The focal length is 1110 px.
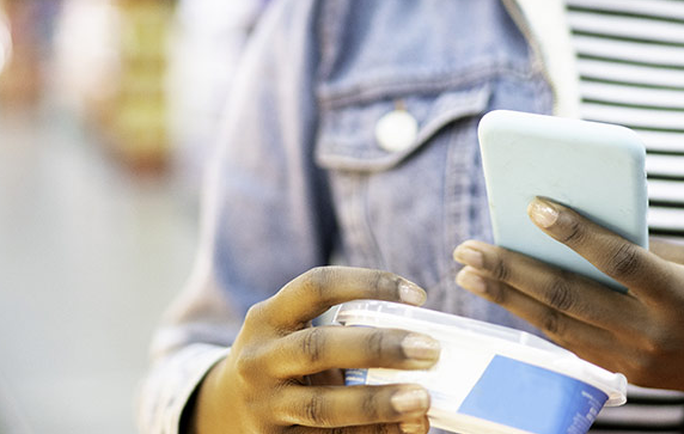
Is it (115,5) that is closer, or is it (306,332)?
(306,332)

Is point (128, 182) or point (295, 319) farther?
point (128, 182)

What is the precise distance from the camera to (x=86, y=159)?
1017 centimetres

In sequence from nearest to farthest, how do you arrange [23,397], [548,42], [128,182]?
[548,42] → [23,397] → [128,182]

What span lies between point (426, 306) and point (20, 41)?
1441 cm

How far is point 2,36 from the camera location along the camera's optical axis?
14.8 metres

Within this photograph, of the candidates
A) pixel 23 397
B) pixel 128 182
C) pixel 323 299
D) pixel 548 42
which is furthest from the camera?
pixel 128 182

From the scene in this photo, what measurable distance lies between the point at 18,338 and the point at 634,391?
14.0 ft

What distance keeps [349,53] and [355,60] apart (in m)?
0.01

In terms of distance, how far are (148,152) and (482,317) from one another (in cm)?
827

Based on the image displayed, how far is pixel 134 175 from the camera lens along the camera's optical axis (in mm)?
8999

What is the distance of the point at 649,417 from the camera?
3.14ft

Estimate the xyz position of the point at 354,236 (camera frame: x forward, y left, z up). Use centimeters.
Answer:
(102, -1, -2)

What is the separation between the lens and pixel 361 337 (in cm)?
64

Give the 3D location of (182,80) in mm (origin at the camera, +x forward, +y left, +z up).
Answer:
(7983, 1137, 978)

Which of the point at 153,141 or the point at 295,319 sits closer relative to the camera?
the point at 295,319

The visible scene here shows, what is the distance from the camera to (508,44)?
1004 millimetres

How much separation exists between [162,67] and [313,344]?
863cm

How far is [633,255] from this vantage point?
0.67 metres

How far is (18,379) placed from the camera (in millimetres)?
4388

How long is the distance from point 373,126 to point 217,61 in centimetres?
584

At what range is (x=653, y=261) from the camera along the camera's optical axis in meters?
0.68

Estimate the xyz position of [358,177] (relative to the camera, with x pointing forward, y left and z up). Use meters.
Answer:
(1.00, -0.01, 0.04)
